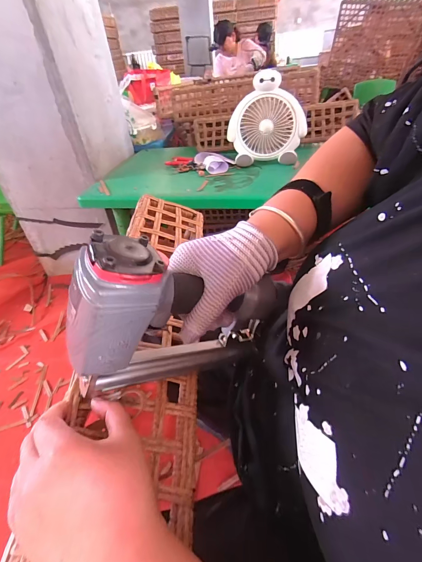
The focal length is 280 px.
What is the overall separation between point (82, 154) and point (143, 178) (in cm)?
24.0

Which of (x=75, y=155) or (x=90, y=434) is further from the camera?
(x=75, y=155)

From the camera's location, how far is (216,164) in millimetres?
974

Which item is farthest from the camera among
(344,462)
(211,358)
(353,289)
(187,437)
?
(211,358)

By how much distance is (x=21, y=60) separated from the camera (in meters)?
0.811

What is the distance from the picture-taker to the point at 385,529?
150mm

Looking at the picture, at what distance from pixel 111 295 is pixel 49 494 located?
13.1 cm

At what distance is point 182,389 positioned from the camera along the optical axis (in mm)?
338

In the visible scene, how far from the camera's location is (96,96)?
993 mm

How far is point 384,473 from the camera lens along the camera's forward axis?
15.6 cm

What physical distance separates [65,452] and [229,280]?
0.553ft

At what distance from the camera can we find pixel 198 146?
118.1 centimetres

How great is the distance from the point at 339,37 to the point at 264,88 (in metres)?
1.613

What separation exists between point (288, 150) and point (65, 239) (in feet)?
3.358

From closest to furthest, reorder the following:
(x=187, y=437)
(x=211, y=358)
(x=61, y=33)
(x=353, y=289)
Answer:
1. (x=353, y=289)
2. (x=187, y=437)
3. (x=211, y=358)
4. (x=61, y=33)

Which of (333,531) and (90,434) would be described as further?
(90,434)

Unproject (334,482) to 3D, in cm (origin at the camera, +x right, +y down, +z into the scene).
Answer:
(7.2, 11.6, 17.8)

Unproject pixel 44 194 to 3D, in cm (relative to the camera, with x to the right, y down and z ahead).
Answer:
(-68.8, -36.4, 114.1)

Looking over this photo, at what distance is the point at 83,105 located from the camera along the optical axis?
91.6 cm

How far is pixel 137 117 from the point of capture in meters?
1.280

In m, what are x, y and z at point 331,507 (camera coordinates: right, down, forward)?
(0.070, 0.130, 0.178)

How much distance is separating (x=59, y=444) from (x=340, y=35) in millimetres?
2582

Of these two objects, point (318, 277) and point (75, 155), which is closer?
point (318, 277)
